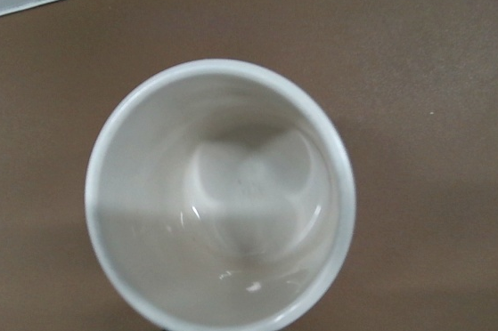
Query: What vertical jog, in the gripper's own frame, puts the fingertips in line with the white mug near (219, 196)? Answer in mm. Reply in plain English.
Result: The TCP, moving up or down in the gripper's frame to center on the white mug near (219, 196), needs to go 52 mm up.
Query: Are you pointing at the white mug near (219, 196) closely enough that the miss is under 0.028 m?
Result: no
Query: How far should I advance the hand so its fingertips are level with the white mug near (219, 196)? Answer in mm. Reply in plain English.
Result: Along the tool axis, the white mug near (219, 196) sits beyond the tool tip by 39 mm.
